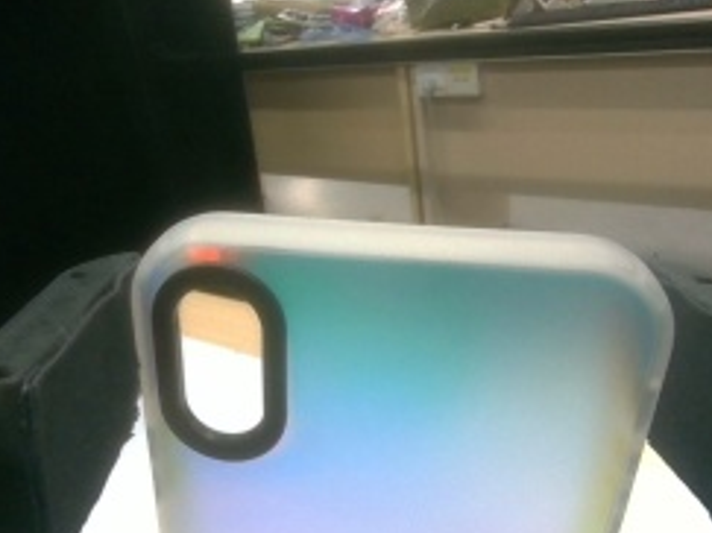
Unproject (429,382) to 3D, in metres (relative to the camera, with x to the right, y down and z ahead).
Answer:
(0.009, 0.015, 0.082)

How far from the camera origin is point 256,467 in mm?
88

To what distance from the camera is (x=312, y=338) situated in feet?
0.27

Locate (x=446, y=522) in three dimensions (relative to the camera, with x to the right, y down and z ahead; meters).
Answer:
(0.012, 0.036, 0.090)

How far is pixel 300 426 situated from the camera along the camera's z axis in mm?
85

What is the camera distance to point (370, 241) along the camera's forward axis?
0.08 meters

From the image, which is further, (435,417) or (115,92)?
(115,92)

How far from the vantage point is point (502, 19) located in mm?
1602

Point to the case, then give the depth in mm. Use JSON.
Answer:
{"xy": [405, 434], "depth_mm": 85}

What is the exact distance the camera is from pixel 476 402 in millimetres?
83

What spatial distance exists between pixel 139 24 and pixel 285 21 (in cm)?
62.9

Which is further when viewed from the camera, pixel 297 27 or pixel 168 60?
pixel 297 27

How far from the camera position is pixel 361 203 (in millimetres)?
2578

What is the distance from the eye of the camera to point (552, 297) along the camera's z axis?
78 millimetres

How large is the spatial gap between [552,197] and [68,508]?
1.65 m

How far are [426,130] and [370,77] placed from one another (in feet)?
0.68

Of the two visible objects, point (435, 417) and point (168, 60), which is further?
point (168, 60)

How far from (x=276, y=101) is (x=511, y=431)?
1.91 metres
